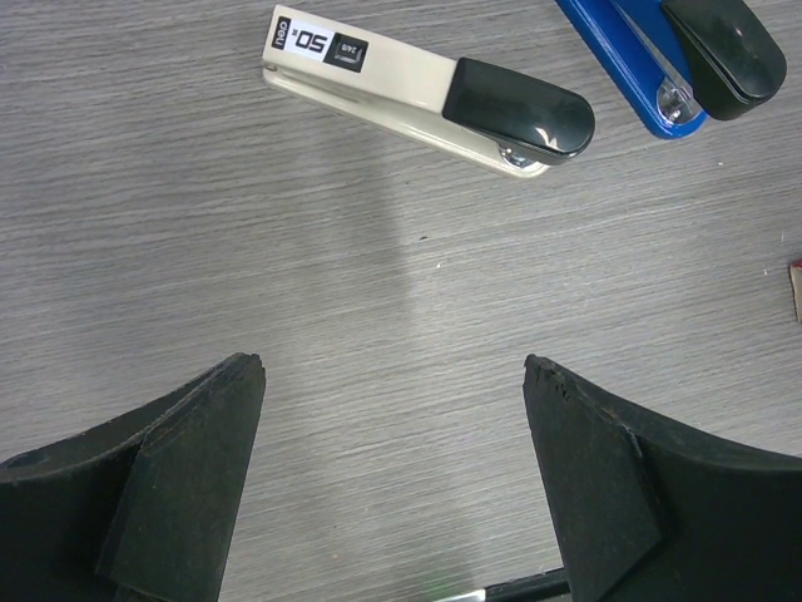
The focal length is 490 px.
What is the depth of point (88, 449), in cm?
7.7
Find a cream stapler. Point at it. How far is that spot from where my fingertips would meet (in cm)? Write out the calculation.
Where the fingertips would meet: pixel (391, 364), depth ~ 14.9 cm
Cream stapler: pixel (496, 118), depth ~ 20.2 cm
Forward = object depth - fingertip depth = 20.2 - 14.9 = 5.3 cm
Right of the fingertips ~ 4.2 cm
Down from the fingertips ~ -9.4 cm
Straight-line distance = sqrt(forward**2 + right**2 + down**2) = sqrt(5.3**2 + 4.2**2 + (-9.4)**2) = 11.6 cm
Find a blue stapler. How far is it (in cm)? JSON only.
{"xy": [686, 62], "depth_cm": 21.6}
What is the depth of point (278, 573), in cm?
29.7
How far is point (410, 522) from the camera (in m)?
0.301
